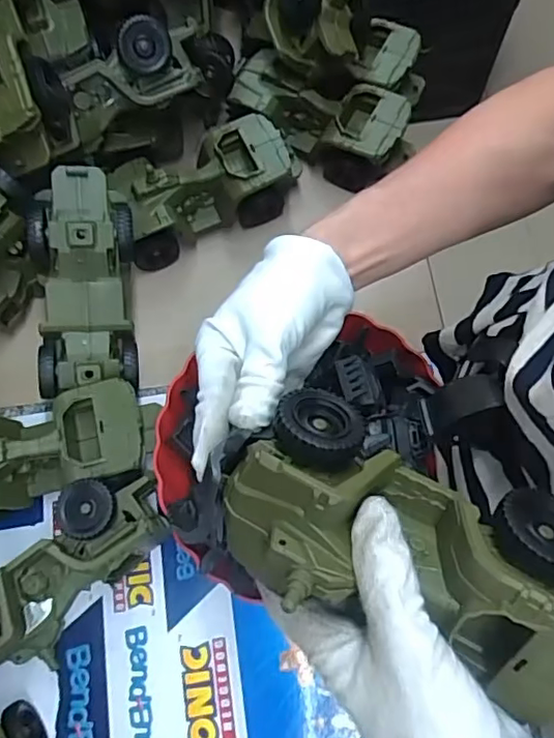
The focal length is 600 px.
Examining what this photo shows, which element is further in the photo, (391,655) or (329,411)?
(329,411)

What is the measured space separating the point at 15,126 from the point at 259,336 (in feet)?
0.842

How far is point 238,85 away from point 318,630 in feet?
1.641

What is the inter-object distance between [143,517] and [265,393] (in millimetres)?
191

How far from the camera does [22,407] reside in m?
0.560

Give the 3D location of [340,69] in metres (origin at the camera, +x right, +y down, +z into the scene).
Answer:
(0.059, -0.279, 0.559)

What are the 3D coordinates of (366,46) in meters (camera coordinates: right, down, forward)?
(0.092, -0.334, 0.619)

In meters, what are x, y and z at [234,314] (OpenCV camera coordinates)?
(-0.023, -0.030, 0.333)

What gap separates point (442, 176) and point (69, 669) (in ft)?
1.518

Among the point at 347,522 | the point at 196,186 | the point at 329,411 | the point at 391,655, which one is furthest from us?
the point at 196,186

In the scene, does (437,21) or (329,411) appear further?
(437,21)

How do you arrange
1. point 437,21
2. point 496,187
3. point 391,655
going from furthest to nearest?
point 437,21, point 496,187, point 391,655

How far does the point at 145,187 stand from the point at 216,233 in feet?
0.306

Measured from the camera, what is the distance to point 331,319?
14.00 inches

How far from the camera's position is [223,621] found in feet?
1.633

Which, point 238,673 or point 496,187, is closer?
point 496,187

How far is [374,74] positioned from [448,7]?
2.506ft

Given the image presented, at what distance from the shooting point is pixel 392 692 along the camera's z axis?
0.240 metres

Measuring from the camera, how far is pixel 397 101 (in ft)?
1.876

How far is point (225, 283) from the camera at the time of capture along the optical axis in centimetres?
62.1

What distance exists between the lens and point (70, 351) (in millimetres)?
506

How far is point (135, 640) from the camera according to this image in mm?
495

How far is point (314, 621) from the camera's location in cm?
28.4
